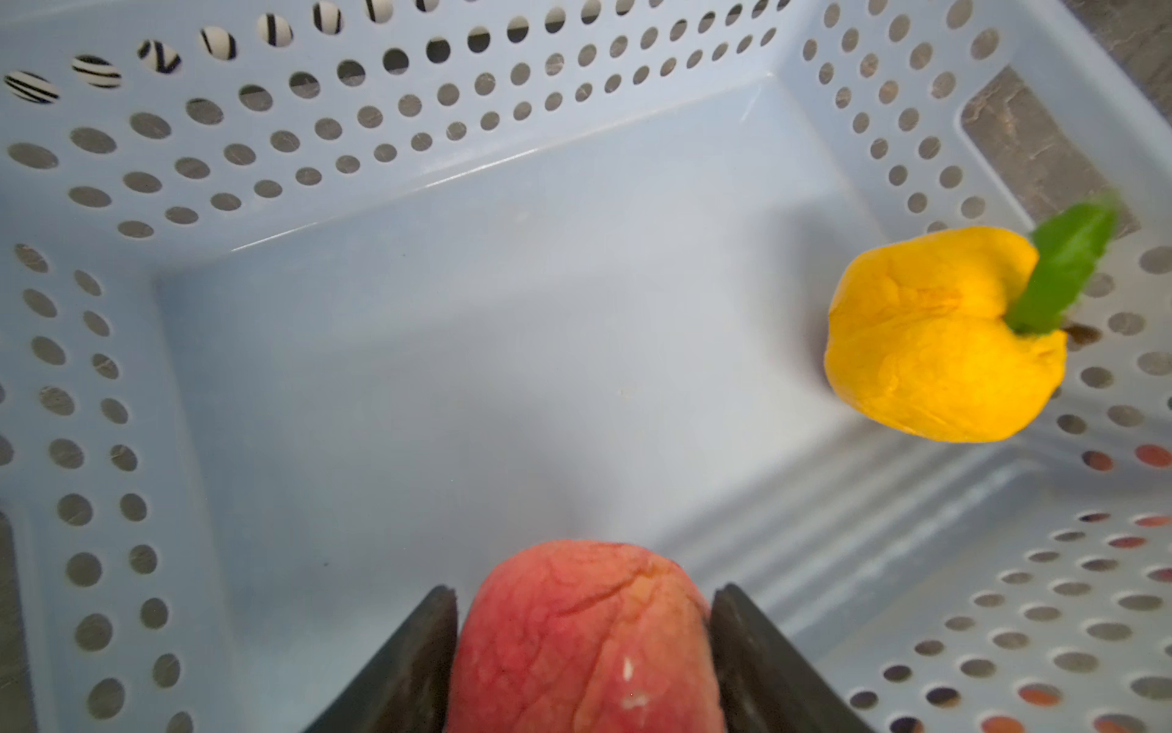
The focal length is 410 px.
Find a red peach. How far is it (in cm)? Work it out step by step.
Position in the image: (583, 652)
Edge pixels: (460, 636), (707, 636)
Apparent span = 707 − 460 = 247 px
Actual span ≈ 5.0 cm
Depth = focal length × actual span ÷ apparent span = 410 × 5.0 ÷ 247 = 8.3 cm
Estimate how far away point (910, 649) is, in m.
0.14
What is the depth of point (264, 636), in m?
0.13
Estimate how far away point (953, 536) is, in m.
0.17
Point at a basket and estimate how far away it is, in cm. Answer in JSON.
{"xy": [425, 263], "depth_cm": 17.1}
